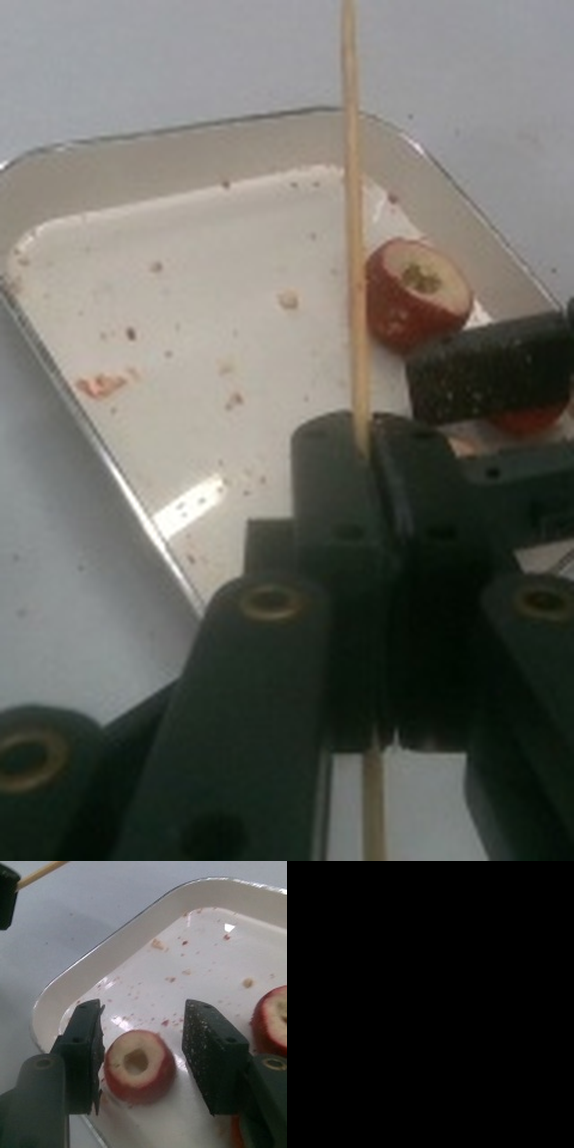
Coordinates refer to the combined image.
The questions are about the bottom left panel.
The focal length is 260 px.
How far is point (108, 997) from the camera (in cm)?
15.0
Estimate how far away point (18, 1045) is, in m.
0.151
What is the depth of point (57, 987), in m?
0.149
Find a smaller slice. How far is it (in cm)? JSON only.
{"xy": [138, 1064], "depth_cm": 11.0}
